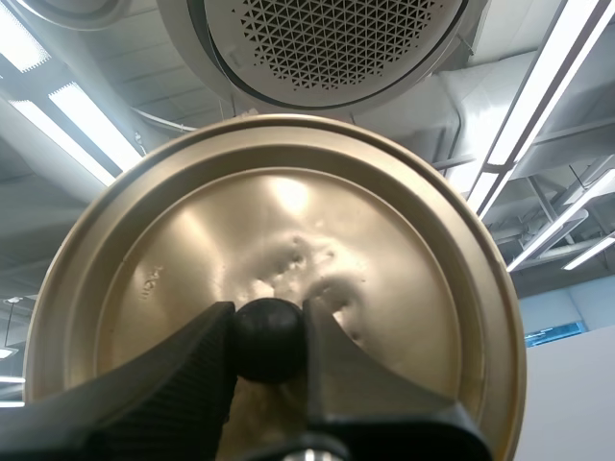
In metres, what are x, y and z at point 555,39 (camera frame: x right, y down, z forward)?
(0.943, -0.742, 1.443)

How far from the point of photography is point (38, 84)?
47.07 inches

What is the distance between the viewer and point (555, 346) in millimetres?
520

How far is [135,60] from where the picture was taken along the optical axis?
251.8cm

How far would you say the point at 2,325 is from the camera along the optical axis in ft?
13.753

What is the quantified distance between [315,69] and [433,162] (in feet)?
4.230

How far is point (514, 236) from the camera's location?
5020 millimetres

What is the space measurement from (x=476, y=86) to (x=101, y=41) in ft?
7.647

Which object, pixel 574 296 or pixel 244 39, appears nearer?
pixel 244 39

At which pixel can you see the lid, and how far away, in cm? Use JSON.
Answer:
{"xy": [279, 231], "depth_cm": 15.0}

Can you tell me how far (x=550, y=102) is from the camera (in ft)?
5.774

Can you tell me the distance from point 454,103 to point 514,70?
454 mm

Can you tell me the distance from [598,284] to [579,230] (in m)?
1.103

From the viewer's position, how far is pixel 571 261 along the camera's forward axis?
569.6 centimetres

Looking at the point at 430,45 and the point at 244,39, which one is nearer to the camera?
the point at 244,39

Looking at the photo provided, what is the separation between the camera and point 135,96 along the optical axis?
2.778 meters

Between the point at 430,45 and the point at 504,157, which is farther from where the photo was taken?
the point at 504,157

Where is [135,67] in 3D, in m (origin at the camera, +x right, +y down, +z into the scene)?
(-1.238, -1.125, 2.570)
